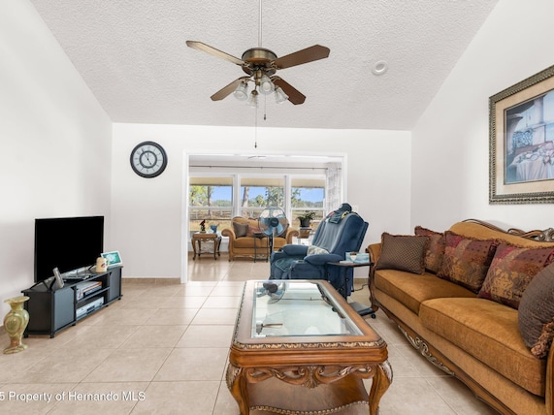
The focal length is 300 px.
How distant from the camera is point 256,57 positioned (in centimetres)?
187

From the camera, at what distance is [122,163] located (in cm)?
421

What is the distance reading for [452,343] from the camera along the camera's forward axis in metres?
1.71

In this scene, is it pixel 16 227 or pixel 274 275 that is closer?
pixel 16 227

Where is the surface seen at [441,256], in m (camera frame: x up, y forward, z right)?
(-0.43, 2.63, 1.44)

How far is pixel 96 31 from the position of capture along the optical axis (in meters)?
2.90

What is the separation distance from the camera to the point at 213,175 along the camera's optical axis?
758 centimetres

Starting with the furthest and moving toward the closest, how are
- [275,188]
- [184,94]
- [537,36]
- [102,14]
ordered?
1. [275,188]
2. [184,94]
3. [102,14]
4. [537,36]

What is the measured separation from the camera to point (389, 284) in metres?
2.63

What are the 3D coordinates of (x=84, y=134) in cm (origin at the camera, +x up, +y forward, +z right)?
(85, 354, -223)

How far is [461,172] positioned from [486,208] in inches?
20.8

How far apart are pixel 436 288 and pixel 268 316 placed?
1.31 m

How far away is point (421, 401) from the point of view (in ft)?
5.44

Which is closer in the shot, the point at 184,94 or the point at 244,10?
the point at 244,10

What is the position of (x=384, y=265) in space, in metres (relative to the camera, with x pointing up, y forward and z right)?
(-0.56, 2.94, 1.05)

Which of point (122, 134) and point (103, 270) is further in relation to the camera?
point (122, 134)

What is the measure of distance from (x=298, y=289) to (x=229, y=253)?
13.8ft

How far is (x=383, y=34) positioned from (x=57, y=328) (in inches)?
152

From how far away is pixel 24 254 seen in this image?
268 centimetres

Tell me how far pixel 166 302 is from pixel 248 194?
454 cm

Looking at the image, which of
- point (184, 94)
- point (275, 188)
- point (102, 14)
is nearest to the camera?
point (102, 14)

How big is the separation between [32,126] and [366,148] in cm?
386

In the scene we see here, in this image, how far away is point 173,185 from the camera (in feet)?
13.9
